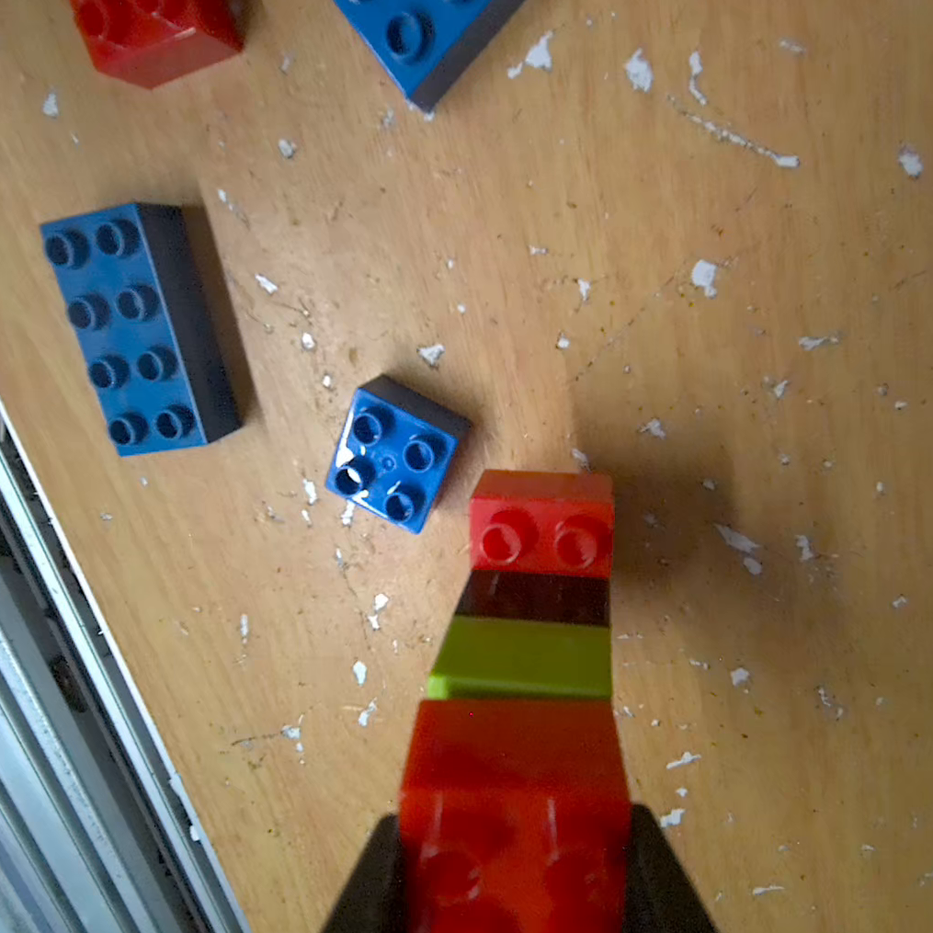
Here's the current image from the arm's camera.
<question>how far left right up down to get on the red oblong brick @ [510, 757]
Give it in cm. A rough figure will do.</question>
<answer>0 cm to the right / 2 cm up</answer>
